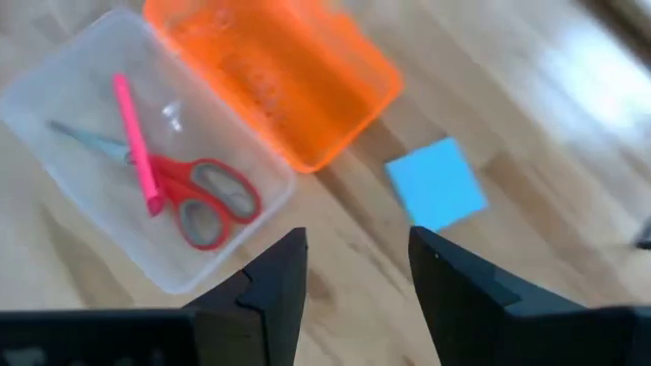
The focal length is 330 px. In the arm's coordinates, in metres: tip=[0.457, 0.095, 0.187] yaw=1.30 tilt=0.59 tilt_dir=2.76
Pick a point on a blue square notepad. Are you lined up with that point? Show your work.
Blue square notepad: pixel (437, 183)
Where the gripper would land: (328, 254)
Offset right in the picture ≈ 0.105 m
Offset up in the picture ≈ 0.067 m
Picture right, in the arm's axes = (cos(yaw), sin(yaw)) = (cos(1.30), sin(1.30)) = (0.267, 0.964)
Picture up, in the arm's axes = (-sin(yaw), cos(yaw)) = (-0.964, 0.267)
Move = offset right * picture right + offset up * picture up = 0.105 * (0.267, 0.964) + 0.067 * (-0.964, 0.267) = (-0.037, 0.119) m
Target = tip + move = (0.457, 0.095) + (-0.037, 0.119) = (0.420, 0.214) m
Length of the move = sqrt((-0.037)^2 + 0.119^2) = 0.125 m
Lined up (within 0.02 m)? 0.125 >= 0.02, so no
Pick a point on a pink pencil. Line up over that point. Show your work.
Pink pencil: pixel (134, 142)
Where the gripper would land: (328, 254)
Offset right in the picture ≈ -0.164 m
Offset up in the picture ≈ 0.089 m
Picture right, in the arm's axes = (cos(yaw), sin(yaw)) = (cos(1.30), sin(1.30)) = (0.267, 0.964)
Picture up, in the arm's axes = (-sin(yaw), cos(yaw)) = (-0.964, 0.267)
Move = offset right * picture right + offset up * picture up = -0.164 * (0.267, 0.964) + 0.089 * (-0.964, 0.267) = (-0.130, -0.134) m
Target = tip + move = (0.457, 0.095) + (-0.130, -0.134) = (0.327, -0.039) m
Length of the move = sqrt((-0.130)^2 + (-0.134)^2) = 0.187 m
Lined up already (within 0.02 m)? 0.187 >= 0.02, so no
